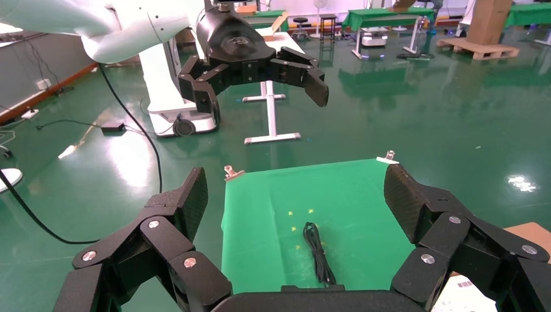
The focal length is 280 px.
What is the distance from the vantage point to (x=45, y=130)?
4.174 feet

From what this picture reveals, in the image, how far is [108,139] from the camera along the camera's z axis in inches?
46.32

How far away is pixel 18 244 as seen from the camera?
0.718m

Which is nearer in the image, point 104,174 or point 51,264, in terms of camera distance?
point 51,264

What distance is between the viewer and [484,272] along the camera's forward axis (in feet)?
0.303

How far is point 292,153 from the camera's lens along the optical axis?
3.480ft

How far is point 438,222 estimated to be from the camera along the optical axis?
9.6cm

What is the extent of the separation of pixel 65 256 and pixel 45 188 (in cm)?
36.1

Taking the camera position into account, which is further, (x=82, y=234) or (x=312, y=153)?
(x=312, y=153)

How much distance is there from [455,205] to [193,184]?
0.355 ft

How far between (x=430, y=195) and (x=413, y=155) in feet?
3.286

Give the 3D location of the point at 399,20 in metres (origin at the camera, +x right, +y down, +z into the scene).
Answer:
(1.081, -1.230, 2.495)

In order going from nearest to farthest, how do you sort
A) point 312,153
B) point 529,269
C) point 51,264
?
point 529,269 → point 51,264 → point 312,153

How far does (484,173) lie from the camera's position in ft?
3.024

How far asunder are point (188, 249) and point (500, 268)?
0.325 feet

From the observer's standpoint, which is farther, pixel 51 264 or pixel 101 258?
pixel 51 264

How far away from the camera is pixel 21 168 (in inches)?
39.98

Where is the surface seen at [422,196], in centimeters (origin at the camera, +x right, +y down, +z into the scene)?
(5.9, 1.5, 11.5)

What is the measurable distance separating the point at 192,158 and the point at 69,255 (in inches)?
18.56

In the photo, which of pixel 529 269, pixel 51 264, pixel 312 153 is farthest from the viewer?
pixel 312 153

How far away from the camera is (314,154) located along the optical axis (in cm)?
104.4

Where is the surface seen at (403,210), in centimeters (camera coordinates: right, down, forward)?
(5.7, 2.3, 12.7)

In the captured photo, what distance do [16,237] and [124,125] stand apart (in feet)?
2.093
